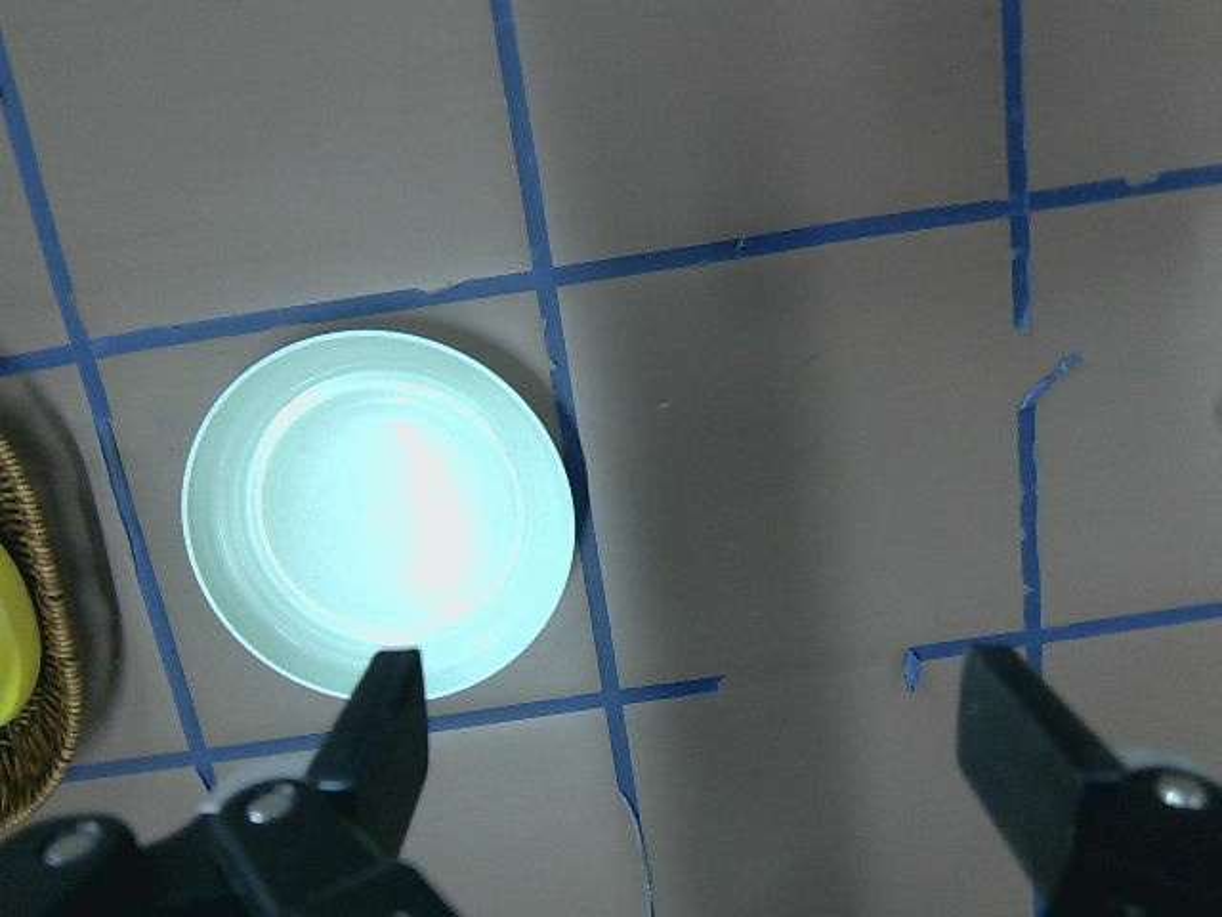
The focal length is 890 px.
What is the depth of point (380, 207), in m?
0.436
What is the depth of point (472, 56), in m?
0.420
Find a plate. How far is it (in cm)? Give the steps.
Location: (379, 497)
Opposite edges: (182, 513), (573, 513)
Size in the image = 573 - 182 = 391 px
Real size ≈ 19.7 cm
Depth = focal length × real size / size in the image = 890 × 19.7 / 391 = 44.8 cm
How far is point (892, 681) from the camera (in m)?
0.507
